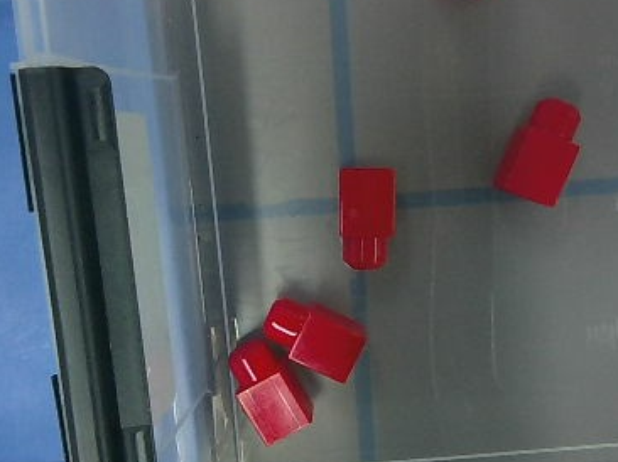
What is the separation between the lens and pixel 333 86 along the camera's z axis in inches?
17.94

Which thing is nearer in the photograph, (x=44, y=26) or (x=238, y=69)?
(x=44, y=26)

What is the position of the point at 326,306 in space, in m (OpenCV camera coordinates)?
(0.011, 0.045, 0.470)

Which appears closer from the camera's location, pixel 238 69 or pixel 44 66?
pixel 44 66

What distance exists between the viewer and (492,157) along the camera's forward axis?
1.507ft

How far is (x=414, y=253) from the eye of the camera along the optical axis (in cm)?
46.7

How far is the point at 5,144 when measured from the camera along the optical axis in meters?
0.46

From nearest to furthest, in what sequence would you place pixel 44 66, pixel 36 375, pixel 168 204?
pixel 44 66 → pixel 168 204 → pixel 36 375

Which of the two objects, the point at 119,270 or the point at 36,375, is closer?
the point at 119,270

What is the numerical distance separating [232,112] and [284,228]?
2.91 inches

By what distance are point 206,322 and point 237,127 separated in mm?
118

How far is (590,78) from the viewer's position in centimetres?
45.3

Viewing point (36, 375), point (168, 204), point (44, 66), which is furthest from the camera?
point (36, 375)

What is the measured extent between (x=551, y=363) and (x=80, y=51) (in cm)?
32.4

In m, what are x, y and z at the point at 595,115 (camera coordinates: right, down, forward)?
(0.166, -0.067, 0.456)

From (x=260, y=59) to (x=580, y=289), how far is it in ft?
0.76

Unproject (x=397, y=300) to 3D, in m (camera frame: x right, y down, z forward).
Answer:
(0.054, 0.042, 0.470)

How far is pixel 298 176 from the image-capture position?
46.2cm

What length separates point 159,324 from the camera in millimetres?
385

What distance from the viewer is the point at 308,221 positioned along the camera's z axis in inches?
18.31

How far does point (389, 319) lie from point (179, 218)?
0.14 m

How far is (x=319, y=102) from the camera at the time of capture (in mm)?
457

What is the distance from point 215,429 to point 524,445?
19.3cm
